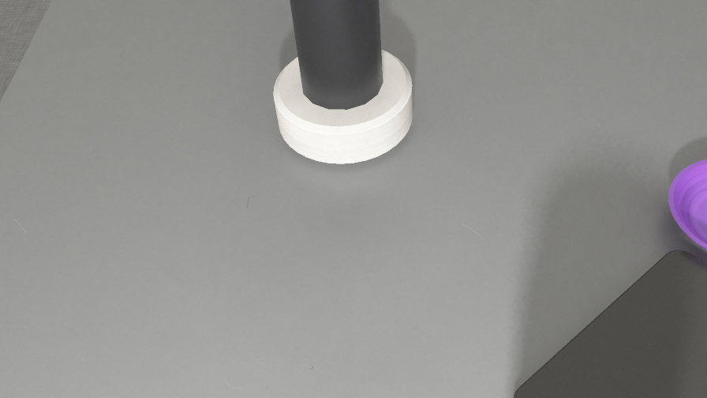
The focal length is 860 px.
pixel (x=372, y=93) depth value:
22.7 in
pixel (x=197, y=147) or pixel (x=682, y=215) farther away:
pixel (x=197, y=147)
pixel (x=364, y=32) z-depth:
21.1 in
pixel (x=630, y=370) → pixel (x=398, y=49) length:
12.4 in
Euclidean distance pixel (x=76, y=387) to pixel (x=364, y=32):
10.7 in
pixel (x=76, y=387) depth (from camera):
19.1 in
